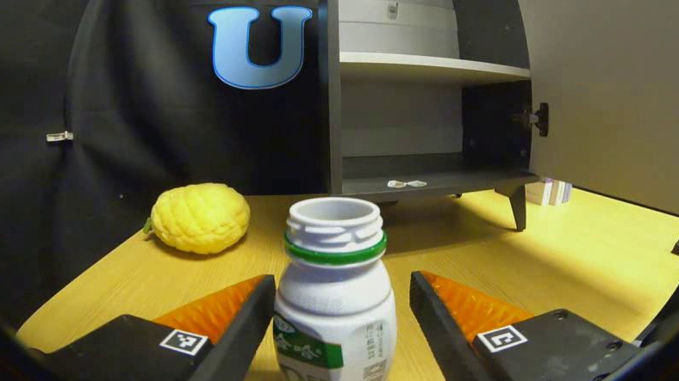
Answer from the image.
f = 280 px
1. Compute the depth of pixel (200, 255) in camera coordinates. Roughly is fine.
41cm
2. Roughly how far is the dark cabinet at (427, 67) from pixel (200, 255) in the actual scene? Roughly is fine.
48cm
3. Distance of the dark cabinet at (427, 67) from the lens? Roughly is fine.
32cm
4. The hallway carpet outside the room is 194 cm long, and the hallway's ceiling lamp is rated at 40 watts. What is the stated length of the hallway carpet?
194 cm
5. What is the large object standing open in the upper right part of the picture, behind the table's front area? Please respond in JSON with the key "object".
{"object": "cabinet"}
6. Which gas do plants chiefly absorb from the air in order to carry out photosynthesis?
Plants chiefly absorb carbon dioxide from the air for photosynthesis.
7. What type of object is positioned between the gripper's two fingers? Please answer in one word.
Bottle
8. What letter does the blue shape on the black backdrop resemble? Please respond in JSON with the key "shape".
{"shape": "U"}
